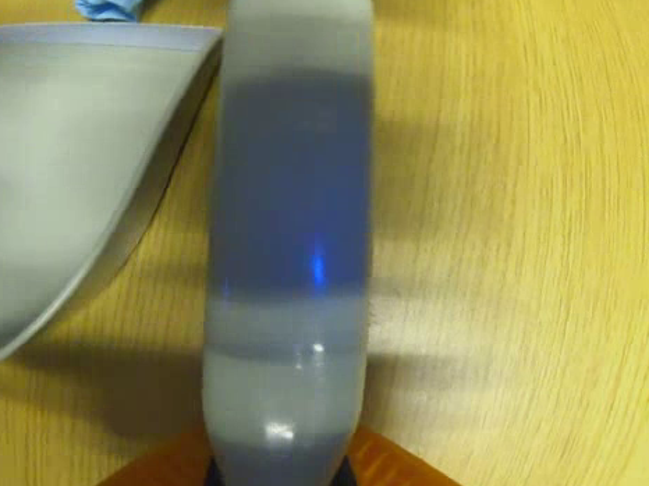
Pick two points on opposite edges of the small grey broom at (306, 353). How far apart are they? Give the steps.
Real span ≈ 3.1 cm
Edges: (204, 350), (366, 356)
Apparent span = √((366 - 204)² + (356 - 350)²) = 162 px
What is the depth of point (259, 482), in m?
0.09
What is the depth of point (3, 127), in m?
0.17
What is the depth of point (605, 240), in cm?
14.4
